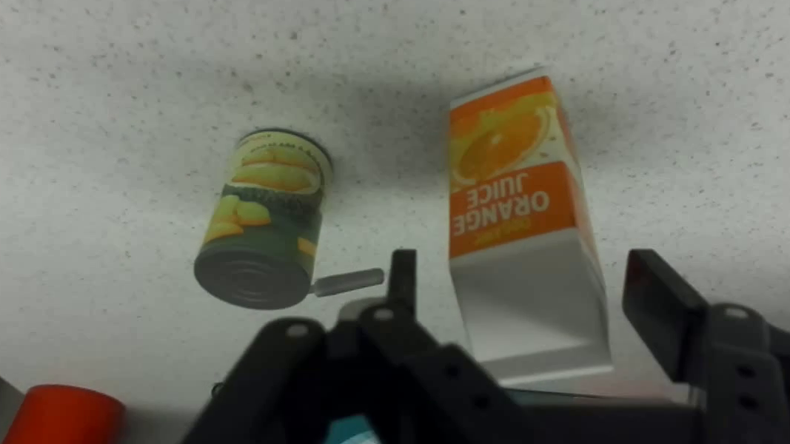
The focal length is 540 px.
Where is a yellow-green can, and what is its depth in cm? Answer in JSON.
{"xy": [267, 217], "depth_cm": 19.7}
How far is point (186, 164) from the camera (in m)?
0.244
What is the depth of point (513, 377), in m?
0.165
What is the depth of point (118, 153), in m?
0.241
